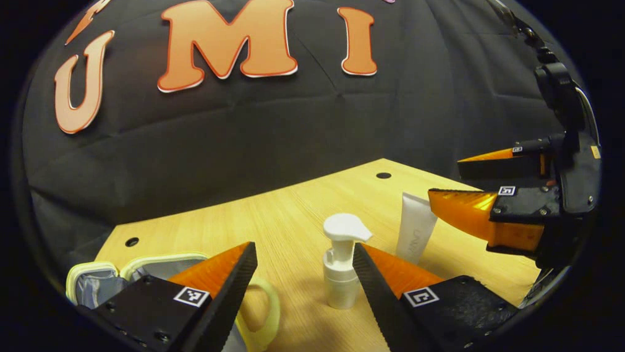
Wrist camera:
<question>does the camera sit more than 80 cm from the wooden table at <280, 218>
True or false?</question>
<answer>False</answer>
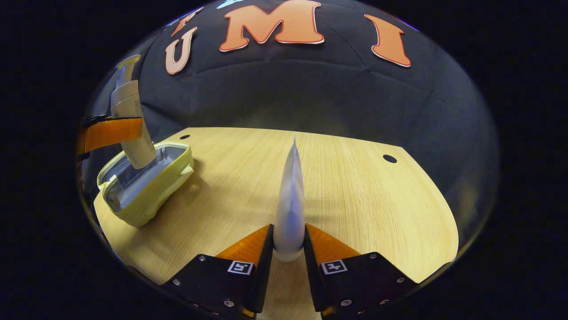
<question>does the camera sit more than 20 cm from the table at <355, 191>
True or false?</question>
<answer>True</answer>
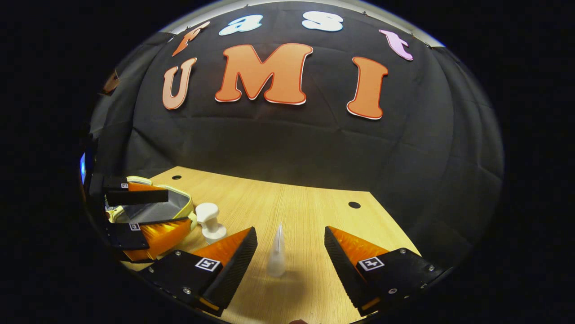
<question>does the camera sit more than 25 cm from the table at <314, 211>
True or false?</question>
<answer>True</answer>
